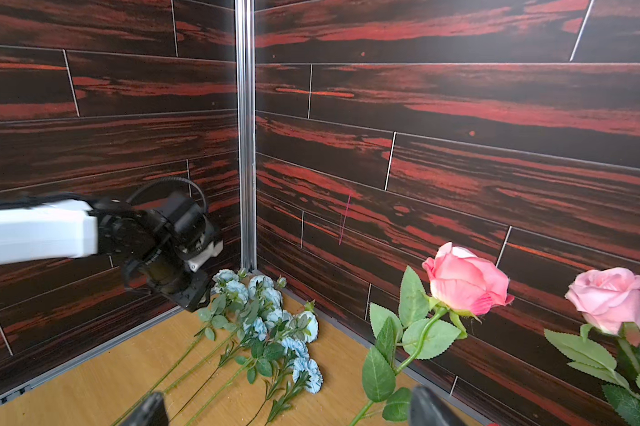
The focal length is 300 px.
Q: Scanning the camera image from right to left, does the leaf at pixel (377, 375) show up earlier than the gripper?
A: Yes
Q: If this image is rotated 90 degrees clockwise, would the leaf end up below or above the gripper?
A: Below
